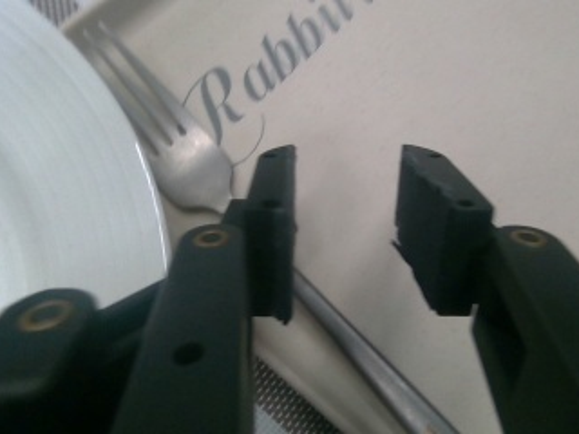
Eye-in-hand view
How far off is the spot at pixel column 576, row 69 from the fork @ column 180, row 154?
15.7 cm.

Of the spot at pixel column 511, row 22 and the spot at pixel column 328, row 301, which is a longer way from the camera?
The spot at pixel column 511, row 22.

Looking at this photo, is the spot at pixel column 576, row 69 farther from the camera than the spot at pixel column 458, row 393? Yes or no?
Yes.

